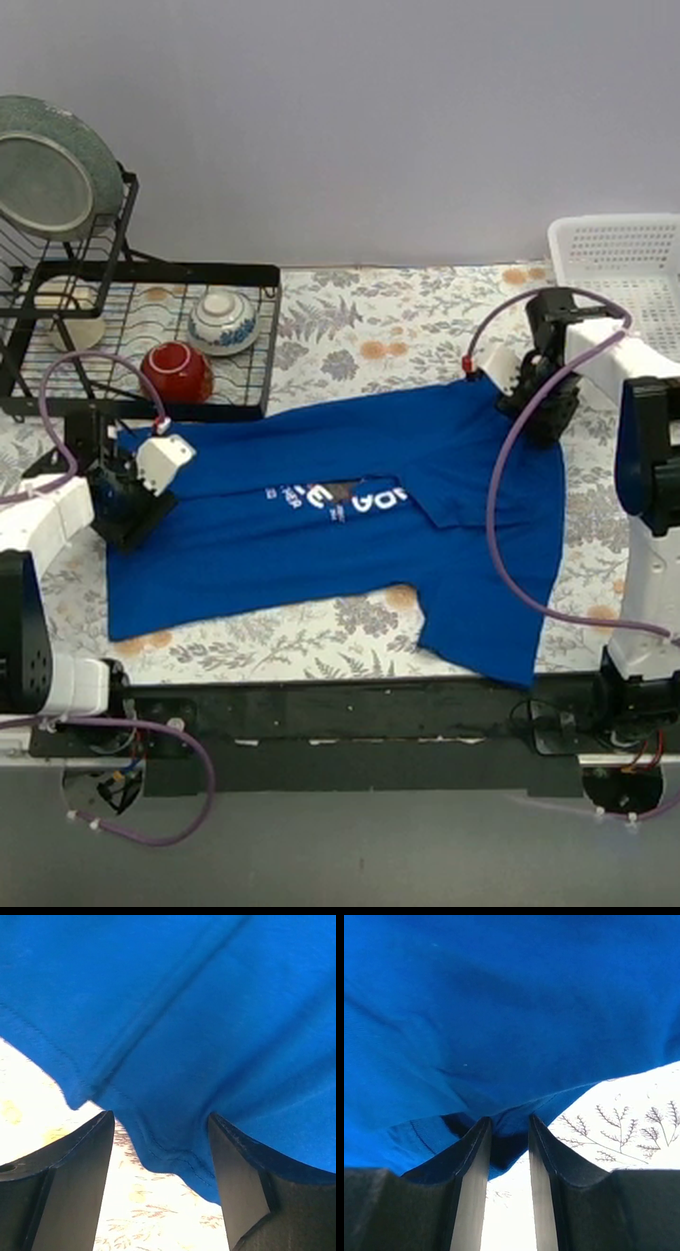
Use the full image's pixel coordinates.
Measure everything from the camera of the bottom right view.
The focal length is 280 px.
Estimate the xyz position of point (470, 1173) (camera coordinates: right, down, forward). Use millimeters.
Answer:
(-12, 25, 77)

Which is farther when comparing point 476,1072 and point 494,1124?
point 494,1124

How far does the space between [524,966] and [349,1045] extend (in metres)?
0.077

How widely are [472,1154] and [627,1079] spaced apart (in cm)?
8.8

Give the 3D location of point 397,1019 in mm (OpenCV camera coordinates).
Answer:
(-43, -24, 102)

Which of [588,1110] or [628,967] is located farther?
[588,1110]

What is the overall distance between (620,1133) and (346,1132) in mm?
153

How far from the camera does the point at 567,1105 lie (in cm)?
14.1

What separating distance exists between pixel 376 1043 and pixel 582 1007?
81 mm

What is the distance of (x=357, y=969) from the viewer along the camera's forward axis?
0.091 metres

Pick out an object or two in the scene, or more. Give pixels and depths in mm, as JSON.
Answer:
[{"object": "blue cloth", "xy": [498, 999], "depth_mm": 95}]

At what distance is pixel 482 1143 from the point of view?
10.3cm

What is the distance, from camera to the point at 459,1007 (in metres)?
0.097

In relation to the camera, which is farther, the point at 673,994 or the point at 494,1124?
the point at 494,1124

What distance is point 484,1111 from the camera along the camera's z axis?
121mm

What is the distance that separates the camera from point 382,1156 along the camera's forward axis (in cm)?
15.5

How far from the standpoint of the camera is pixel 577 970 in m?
0.088

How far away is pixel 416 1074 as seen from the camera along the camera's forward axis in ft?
0.381
